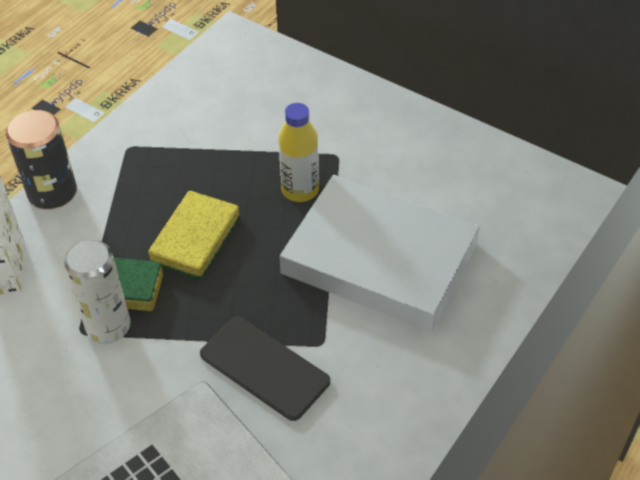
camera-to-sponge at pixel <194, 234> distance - 1.30 meters.
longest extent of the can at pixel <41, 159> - 0.13 meters.
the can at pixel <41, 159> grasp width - 0.06 meters.
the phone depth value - 1.19 meters.
